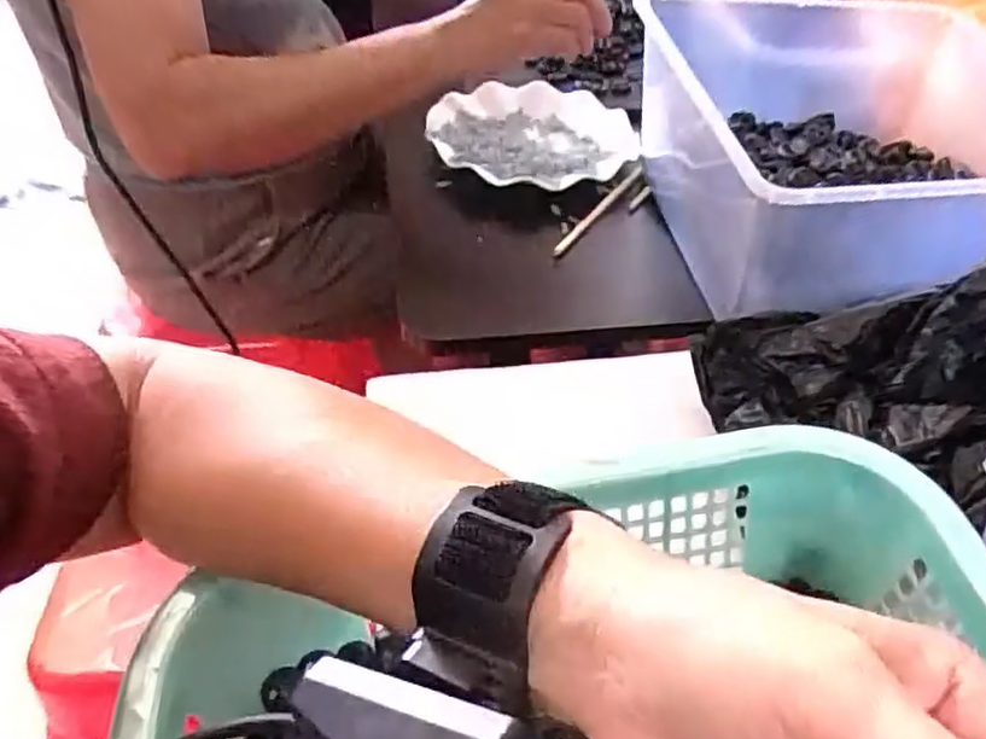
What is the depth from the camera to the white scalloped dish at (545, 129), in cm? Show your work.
Edge pixels: (425, 123), (640, 145)
Physical span across the line of sight ≈ 19.6 cm
Apparent span = √((640 − 425)² + (145 − 123)²) = 216 px
Focal length ≈ 800 px
Distance = focal length × physical span ÷ apparent span = 800 × 19.6 ÷ 216 = 72.6 cm
